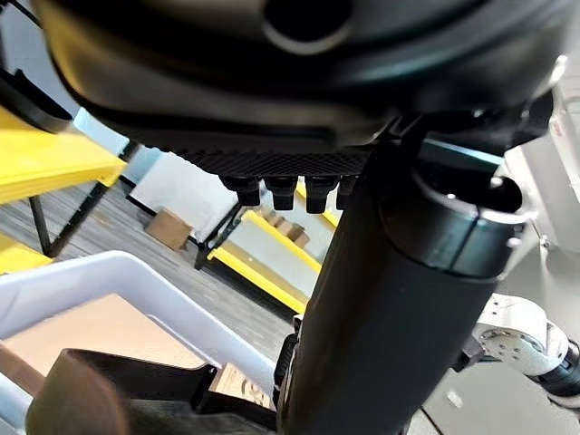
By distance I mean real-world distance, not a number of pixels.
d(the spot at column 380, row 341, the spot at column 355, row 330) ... 0.6 centimeters
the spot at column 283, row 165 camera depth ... 8.5 centimeters
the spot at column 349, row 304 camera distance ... 6.2 centimeters
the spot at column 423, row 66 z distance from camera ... 4.0 centimeters
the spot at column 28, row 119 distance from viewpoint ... 56.7 centimeters
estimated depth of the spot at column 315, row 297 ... 7.9 centimeters
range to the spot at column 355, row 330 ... 6.2 centimeters
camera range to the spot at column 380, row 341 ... 6.1 centimeters
